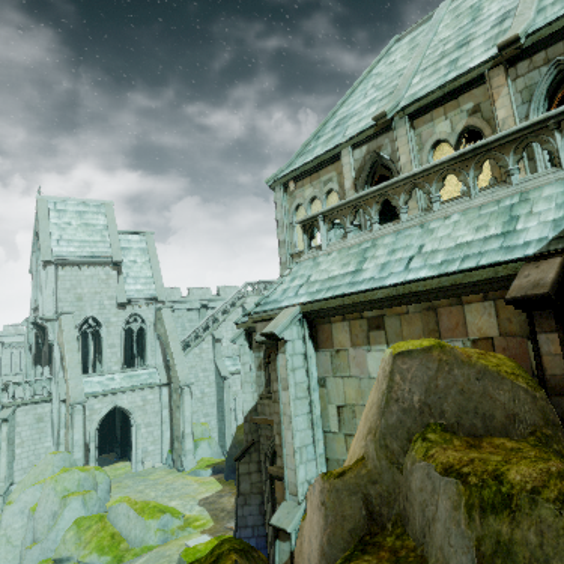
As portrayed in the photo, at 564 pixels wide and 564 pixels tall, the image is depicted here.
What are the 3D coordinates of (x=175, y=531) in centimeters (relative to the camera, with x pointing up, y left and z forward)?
(-1100, 455, 2441)

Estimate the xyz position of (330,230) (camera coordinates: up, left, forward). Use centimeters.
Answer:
(150, -140, 1342)

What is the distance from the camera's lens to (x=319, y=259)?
13.2 metres

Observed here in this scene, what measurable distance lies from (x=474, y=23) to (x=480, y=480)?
1383 centimetres

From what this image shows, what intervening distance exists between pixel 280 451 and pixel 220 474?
22257 millimetres

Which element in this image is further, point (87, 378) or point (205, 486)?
point (87, 378)

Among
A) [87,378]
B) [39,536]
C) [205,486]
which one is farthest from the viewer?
[87,378]

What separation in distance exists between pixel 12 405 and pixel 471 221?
36.0m

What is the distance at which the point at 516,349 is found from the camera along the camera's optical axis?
25.4 ft

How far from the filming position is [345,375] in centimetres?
1149

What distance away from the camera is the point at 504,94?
10.8 m

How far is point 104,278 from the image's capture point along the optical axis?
40205 mm

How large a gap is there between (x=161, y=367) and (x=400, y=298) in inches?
1345

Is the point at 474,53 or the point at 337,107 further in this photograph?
the point at 337,107

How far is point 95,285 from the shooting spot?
39.8 metres

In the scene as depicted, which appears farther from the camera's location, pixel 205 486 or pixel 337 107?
pixel 205 486

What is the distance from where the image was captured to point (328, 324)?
12.0m

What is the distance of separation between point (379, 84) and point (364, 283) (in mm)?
10504

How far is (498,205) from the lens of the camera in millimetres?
8503

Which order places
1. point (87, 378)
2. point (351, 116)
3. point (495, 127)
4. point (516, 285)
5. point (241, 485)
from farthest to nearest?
point (87, 378) > point (241, 485) > point (351, 116) > point (495, 127) > point (516, 285)

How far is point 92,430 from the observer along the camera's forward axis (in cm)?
3784

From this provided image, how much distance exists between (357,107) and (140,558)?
2018 cm

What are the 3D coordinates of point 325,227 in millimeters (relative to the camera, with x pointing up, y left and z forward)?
(1590, -1278, 13469)
